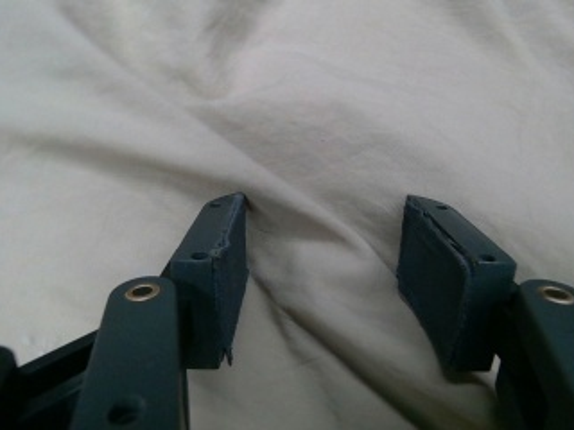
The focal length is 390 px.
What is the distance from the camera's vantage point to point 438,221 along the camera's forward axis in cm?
8.8

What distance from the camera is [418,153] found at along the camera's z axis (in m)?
0.121

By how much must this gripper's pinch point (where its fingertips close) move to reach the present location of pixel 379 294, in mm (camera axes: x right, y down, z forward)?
(15, 15, -8)

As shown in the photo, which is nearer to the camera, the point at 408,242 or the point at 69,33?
the point at 408,242

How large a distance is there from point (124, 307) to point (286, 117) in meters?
0.085

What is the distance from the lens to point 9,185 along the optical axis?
12.9cm

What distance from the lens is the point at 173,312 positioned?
65 mm

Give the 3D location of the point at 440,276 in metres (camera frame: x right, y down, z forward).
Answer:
(0.033, 0.013, 0.082)

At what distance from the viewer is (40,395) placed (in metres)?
0.062

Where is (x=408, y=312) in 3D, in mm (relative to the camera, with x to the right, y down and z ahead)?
(31, 25, 100)

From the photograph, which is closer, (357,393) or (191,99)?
(357,393)

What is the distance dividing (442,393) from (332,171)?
0.068 m

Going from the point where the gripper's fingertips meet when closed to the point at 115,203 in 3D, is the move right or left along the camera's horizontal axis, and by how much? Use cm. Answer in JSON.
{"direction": "left", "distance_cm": 6.6}

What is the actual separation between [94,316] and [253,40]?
123mm

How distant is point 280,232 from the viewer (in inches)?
4.69

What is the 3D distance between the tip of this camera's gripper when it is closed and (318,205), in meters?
0.012

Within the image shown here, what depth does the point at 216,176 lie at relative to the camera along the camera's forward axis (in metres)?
0.124

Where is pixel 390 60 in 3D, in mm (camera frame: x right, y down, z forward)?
(42, -64, 159)

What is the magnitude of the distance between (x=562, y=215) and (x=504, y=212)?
0.053 feet

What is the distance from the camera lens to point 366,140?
124 millimetres

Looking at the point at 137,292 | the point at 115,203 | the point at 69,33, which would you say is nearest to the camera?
the point at 137,292

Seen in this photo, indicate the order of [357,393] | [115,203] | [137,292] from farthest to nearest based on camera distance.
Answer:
[115,203], [357,393], [137,292]

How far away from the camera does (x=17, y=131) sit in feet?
0.453

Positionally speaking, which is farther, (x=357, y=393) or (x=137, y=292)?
(x=357, y=393)

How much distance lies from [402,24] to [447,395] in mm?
145

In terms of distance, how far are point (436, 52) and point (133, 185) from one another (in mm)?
130

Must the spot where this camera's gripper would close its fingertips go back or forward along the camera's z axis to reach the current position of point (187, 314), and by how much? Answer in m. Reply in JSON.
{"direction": "back", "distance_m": 0.037}
